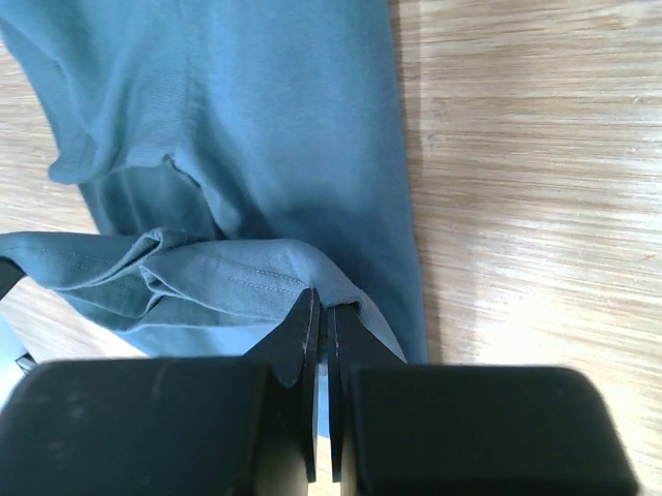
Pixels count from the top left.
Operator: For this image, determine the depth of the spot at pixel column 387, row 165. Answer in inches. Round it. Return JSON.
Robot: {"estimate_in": 6}
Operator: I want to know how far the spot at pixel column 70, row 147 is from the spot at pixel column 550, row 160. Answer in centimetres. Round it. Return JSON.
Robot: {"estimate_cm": 23}
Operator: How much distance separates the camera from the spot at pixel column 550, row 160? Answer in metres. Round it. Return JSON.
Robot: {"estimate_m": 0.13}
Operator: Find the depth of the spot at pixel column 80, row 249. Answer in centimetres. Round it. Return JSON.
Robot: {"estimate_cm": 22}
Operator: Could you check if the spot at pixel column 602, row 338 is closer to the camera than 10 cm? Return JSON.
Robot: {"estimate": false}
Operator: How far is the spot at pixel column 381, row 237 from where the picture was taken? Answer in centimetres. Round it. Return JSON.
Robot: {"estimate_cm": 17}
